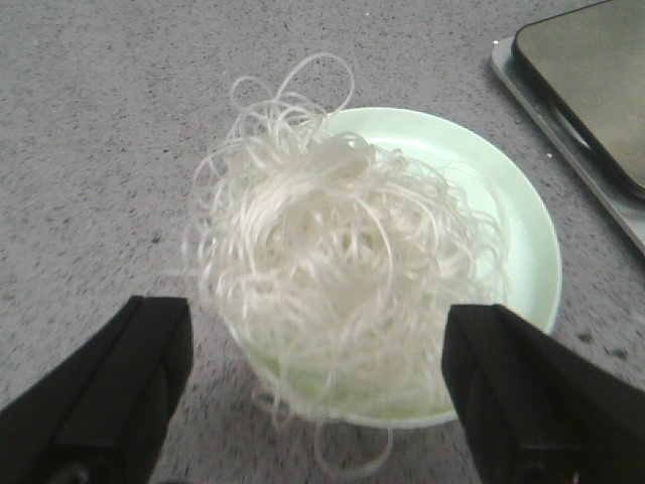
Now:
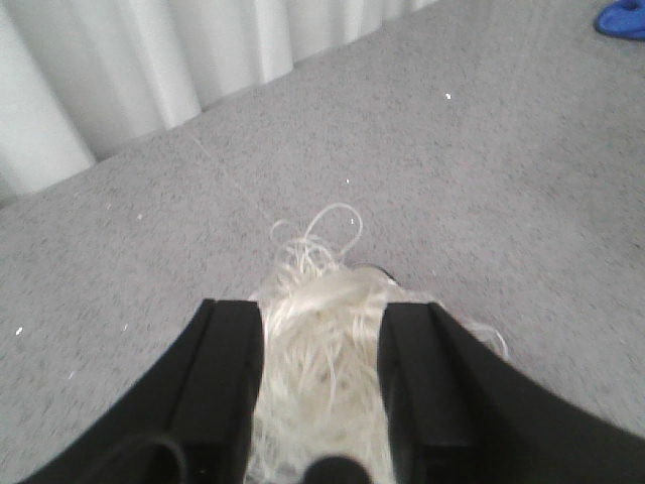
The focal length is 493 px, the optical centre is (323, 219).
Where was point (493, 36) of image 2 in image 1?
out of view
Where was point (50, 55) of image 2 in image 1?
out of view
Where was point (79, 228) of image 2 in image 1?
out of view
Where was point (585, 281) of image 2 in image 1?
out of view
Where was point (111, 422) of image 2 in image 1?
on the gripper
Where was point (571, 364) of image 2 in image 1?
out of view
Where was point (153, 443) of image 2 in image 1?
on the gripper
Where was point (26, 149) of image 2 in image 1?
out of view
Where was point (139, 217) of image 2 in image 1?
out of view
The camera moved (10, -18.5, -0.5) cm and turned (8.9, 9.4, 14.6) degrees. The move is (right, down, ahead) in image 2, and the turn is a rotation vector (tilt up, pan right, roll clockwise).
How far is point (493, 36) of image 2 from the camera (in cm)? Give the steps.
Match in image 1: out of view, so can't triangulate
Estimated depth ≈ 66.5 cm
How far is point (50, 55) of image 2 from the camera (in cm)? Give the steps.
Match in image 1: out of view, so can't triangulate
Estimated depth ≈ 44.6 cm
